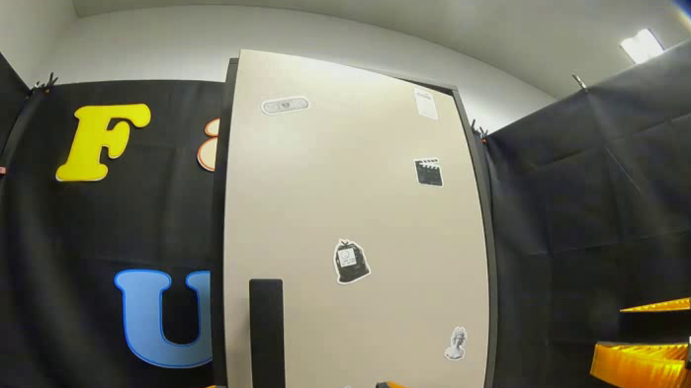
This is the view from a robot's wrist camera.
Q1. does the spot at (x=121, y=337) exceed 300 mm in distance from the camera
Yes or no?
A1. Yes.

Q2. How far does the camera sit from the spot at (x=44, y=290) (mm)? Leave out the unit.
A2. 513

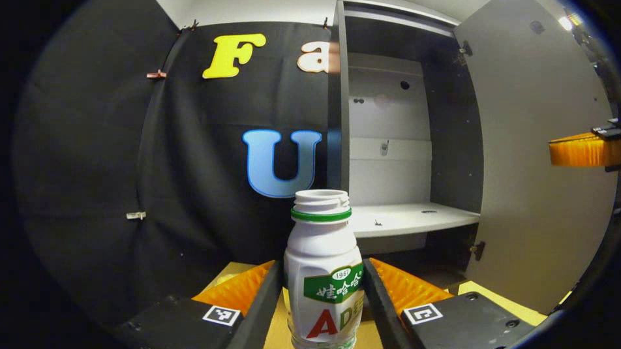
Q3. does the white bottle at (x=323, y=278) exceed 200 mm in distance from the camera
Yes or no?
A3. No.

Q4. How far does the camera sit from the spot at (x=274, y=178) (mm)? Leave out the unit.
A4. 813

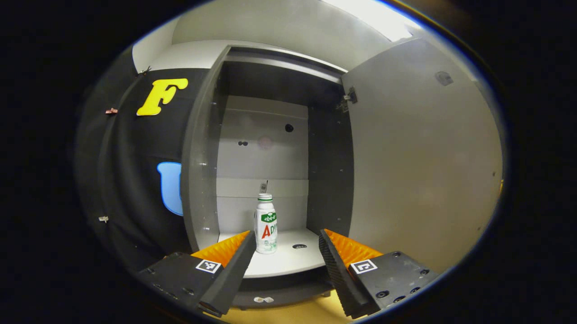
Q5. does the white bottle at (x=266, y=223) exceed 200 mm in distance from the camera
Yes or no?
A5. Yes.

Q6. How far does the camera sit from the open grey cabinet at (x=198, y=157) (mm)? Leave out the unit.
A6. 233

